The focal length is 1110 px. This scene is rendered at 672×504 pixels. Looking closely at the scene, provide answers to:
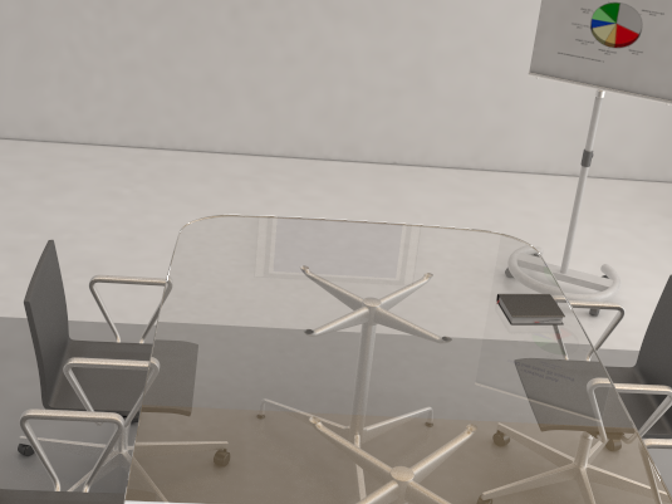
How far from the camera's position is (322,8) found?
20.8 feet

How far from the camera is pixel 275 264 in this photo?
3812 millimetres

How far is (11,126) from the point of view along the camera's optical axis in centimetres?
654

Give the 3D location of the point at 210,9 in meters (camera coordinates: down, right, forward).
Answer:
(-1.38, -0.71, 6.30)

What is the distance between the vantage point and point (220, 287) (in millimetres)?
3629

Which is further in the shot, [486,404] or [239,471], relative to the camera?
[486,404]

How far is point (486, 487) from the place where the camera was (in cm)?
281

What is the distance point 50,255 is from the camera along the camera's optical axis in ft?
11.8

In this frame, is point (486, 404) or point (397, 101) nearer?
point (486, 404)

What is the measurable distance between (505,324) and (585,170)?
1.79 meters

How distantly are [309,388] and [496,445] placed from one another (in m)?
0.54

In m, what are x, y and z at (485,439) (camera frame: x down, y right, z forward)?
(0.50, 0.40, 3.00)

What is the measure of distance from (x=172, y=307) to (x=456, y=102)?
3546 millimetres

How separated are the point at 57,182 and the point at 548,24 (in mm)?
2773

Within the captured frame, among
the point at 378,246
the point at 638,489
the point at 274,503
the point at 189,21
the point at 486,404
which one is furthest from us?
the point at 189,21

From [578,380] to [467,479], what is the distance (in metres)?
0.65

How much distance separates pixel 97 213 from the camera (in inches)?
227

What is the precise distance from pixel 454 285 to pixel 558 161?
326 centimetres

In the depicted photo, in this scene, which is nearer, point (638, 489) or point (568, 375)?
point (638, 489)

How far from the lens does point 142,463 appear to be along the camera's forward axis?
2.76 m

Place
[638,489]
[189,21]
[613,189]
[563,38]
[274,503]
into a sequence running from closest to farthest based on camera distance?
[274,503] → [638,489] → [563,38] → [189,21] → [613,189]

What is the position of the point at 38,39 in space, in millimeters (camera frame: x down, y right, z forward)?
(-1210, -1698, 6325)

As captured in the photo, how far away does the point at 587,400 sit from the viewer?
3220mm
